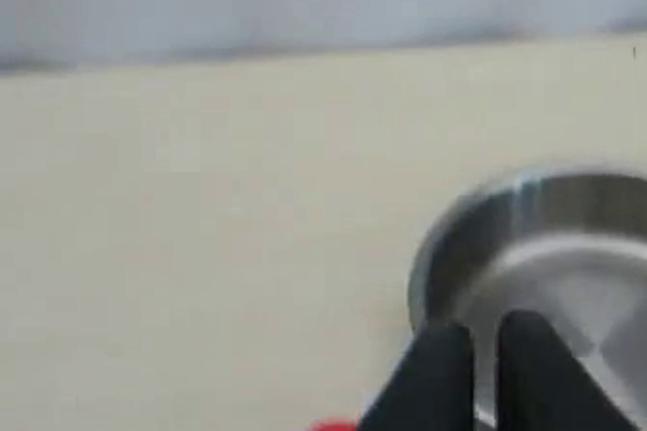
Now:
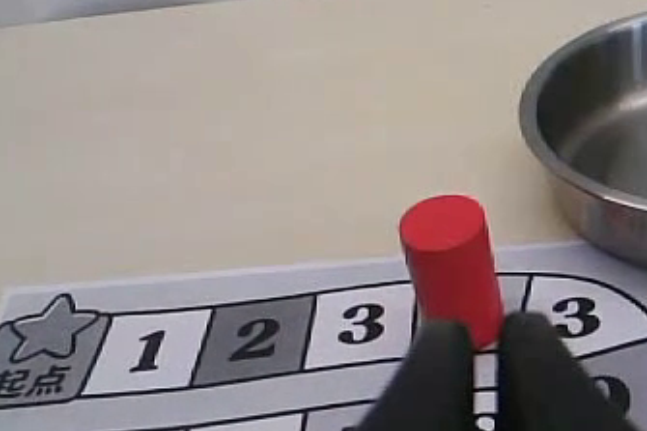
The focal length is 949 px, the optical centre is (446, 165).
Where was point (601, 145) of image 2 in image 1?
[486, 310]
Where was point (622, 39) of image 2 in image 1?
[504, 198]
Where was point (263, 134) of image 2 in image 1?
[142, 268]
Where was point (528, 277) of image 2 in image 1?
out of view
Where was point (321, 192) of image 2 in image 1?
[205, 353]
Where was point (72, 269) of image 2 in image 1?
out of view
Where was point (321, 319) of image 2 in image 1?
out of view
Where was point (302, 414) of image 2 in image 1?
out of view
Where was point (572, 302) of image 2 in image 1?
out of view
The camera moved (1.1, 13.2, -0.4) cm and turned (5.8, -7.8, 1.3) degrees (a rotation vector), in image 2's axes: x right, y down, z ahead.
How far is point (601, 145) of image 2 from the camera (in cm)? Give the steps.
In image 1: (486, 310)
Lens distortion: small
Without the rotation = (486, 310) rotated by (-5.8, 7.8, -1.3) degrees = (624, 411)
Disparity in y = 411 - 145 = 266 px
Pixels from centre = 411 - 165 = 246 px
Depth = (focal length * move down - pixels from centre * move ahead) / disparity = (949 * 13.2 - 246 * (-0.4)) / 266 = (12526.8 - (-98.4)) / 266 = 12625.2 / 266 = 47.5 cm
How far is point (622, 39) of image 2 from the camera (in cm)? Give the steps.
In image 1: (504, 198)
Lens distortion: small
Without the rotation = (504, 198) rotated by (-5.8, 7.8, -1.3) degrees = (639, 294)
Disparity in y = 294 - 39 = 255 px
Pixels from centre = 294 - 165 = 129 px
Depth = (focal length * move down - pixels from centre * move ahead) / disparity = (949 * 13.2 - 129 * (-0.4)) / 255 = (12526.8 - (-51.6)) / 255 = 12578.4 / 255 = 49.3 cm
